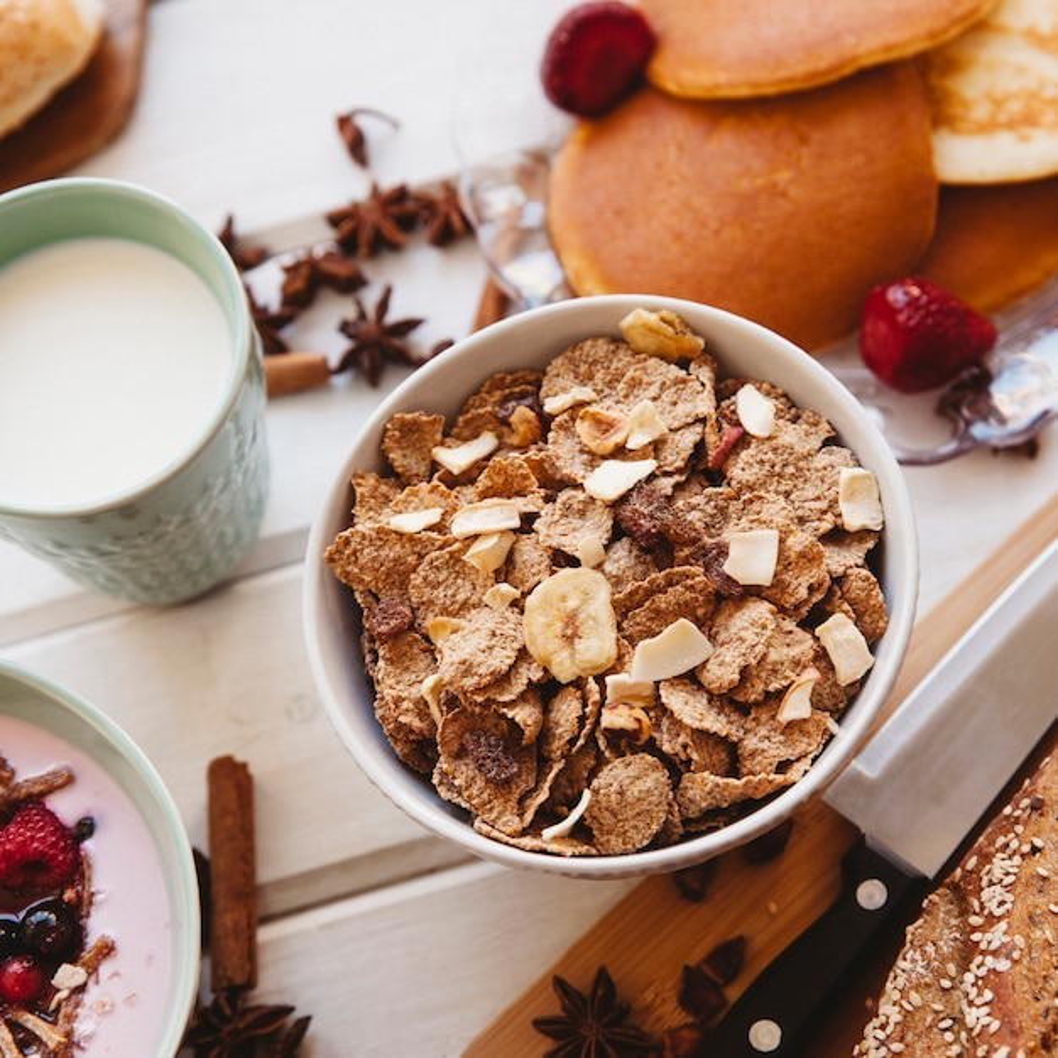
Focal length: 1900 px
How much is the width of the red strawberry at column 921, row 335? roughly 0.030 metres
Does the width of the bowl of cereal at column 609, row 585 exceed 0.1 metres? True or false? true
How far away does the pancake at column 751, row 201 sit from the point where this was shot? It's roughly 0.514 metres from the lens.
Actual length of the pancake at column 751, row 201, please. Looks like 0.106 metres.
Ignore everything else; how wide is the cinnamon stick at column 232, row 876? 0.012 metres wide.
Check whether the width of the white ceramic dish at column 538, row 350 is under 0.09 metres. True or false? false
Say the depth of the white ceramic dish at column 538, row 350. 0.461 metres.
